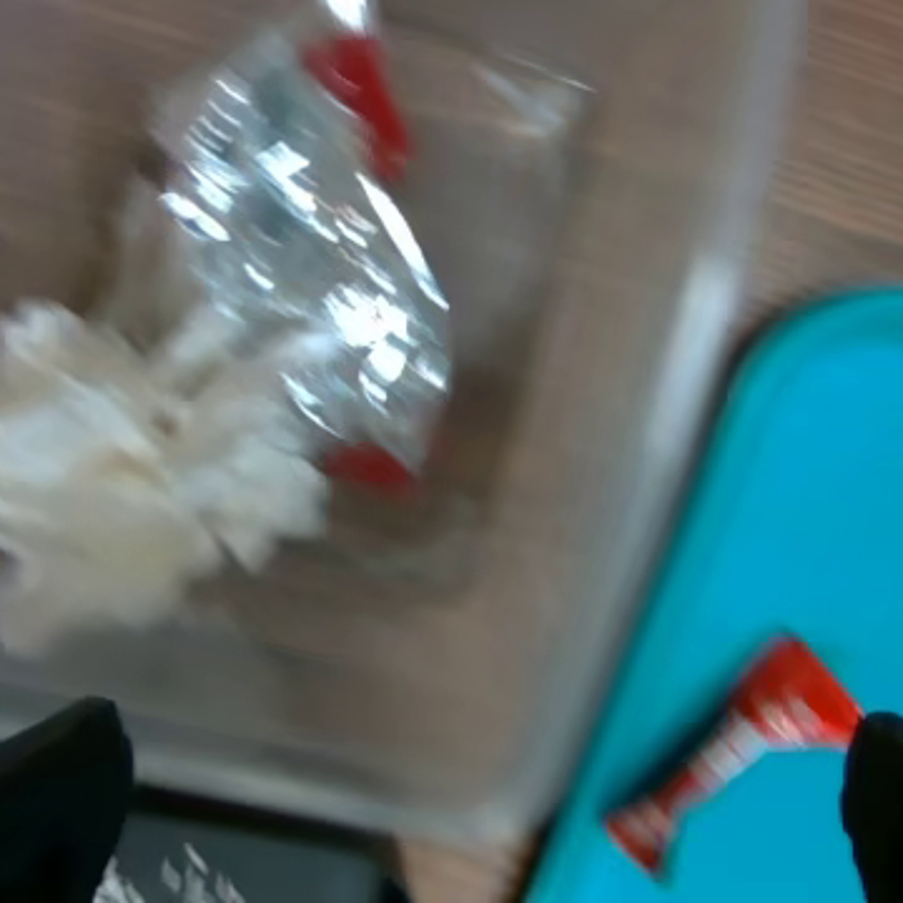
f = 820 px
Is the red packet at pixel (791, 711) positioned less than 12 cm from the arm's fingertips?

no

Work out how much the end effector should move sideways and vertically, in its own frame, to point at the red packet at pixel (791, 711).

9.2 cm right, 10.5 cm down

